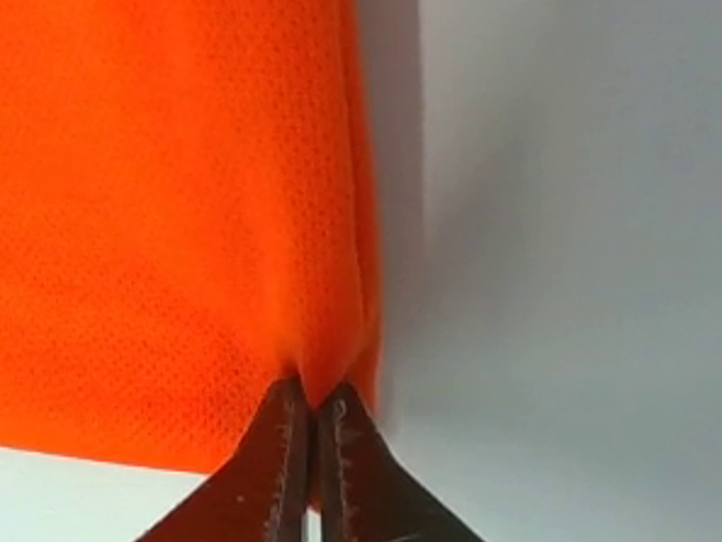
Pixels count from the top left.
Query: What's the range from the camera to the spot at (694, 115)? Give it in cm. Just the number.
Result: 13.2
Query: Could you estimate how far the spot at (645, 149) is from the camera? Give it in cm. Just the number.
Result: 13.7
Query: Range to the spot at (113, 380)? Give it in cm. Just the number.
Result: 18.9
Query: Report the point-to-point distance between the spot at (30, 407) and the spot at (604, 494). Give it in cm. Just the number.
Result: 12.2
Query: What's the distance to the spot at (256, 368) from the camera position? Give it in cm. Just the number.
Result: 17.4
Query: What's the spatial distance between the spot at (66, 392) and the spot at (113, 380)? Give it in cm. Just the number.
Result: 1.4
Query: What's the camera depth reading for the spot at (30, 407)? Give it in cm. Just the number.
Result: 20.1
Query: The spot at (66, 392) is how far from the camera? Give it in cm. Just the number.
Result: 19.5
